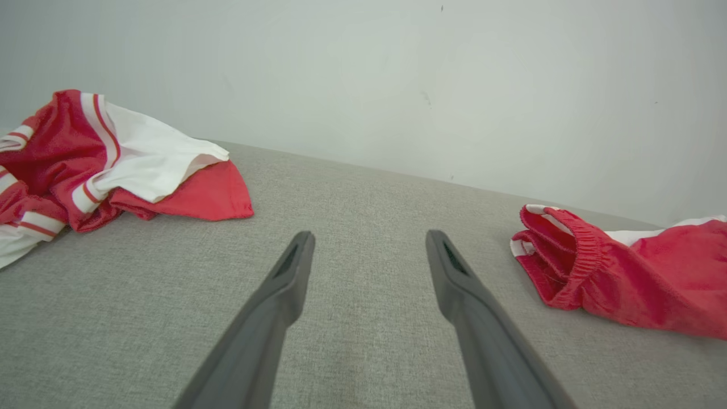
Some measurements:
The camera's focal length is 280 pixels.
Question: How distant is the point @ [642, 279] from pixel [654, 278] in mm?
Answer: About 7 mm

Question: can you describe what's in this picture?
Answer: two crumpled red and white pieces of fabric lie on either side of a gray surface against a pale wall, with two dark gripper fingers reaching in from the bottom.

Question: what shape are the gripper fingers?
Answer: they're long and narrow, tapering toward the tips and slanting in toward each other.

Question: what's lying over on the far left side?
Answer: it's a crumpled piece of red and white fabric that looks like clothing.

